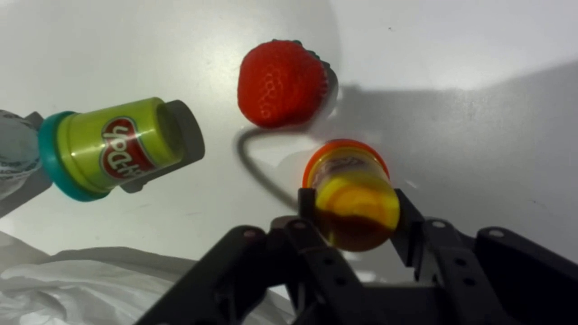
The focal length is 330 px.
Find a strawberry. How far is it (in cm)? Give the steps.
Position in the image: (282, 89)
Edge pixels: (238, 83), (327, 83)
Span in pixels = 327 - 238 = 89 px
Actual span ≈ 4.4 cm
Depth = focal length × actual span / span in pixels = 330 × 4.4 / 89 = 16.3 cm
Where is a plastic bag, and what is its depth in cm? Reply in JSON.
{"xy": [65, 292], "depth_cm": 21.0}
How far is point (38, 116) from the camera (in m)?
0.210
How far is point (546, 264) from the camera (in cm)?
10.1
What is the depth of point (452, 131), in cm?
19.0
